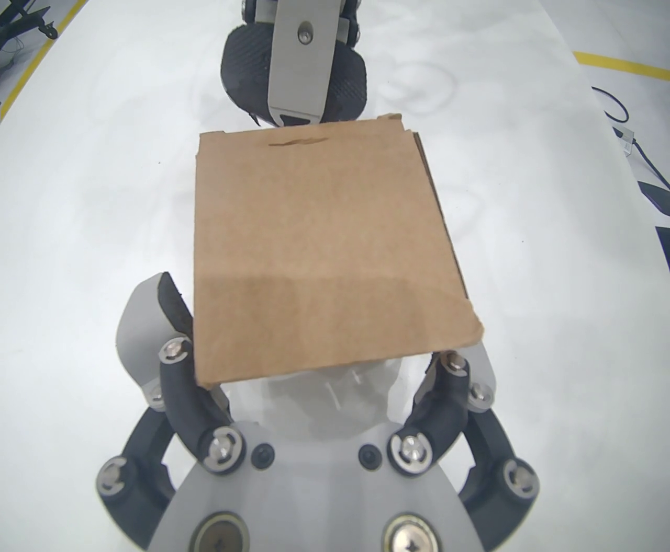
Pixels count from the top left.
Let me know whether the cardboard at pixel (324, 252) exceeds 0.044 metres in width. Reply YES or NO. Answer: YES
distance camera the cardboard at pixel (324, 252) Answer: Roughly 7.7 centimetres from the viewpoint.
